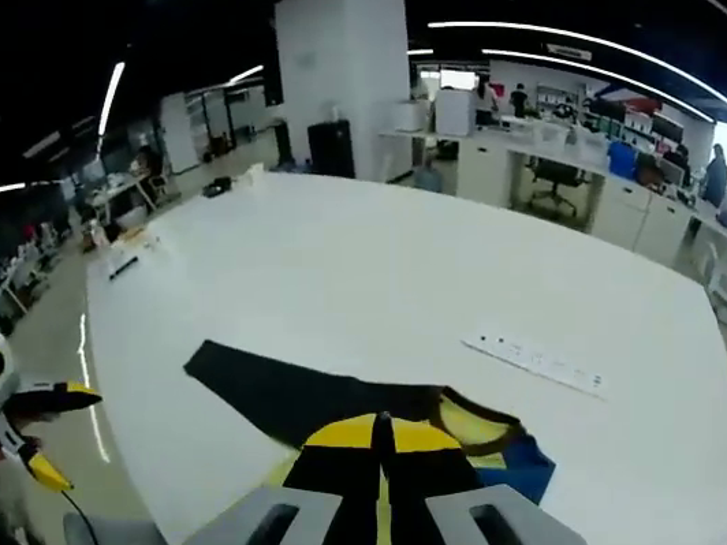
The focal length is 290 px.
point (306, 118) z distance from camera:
281.8 centimeters
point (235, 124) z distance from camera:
567.9 centimeters
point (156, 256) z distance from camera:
90.5 centimeters
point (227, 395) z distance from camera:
41.6 centimeters
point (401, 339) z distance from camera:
48.7 centimeters
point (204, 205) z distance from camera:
129.3 centimeters
